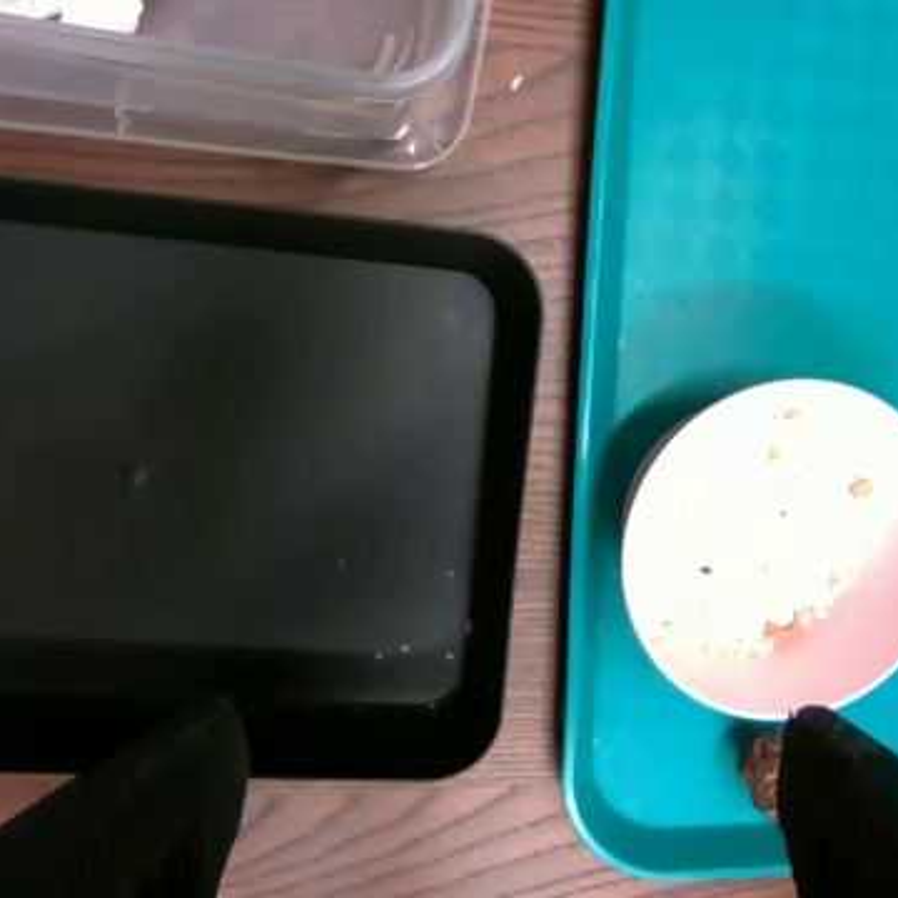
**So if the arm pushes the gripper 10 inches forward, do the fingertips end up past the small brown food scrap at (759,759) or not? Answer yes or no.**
Yes.

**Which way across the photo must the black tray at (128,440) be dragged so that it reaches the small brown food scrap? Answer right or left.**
right

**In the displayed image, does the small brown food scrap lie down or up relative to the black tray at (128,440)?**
down

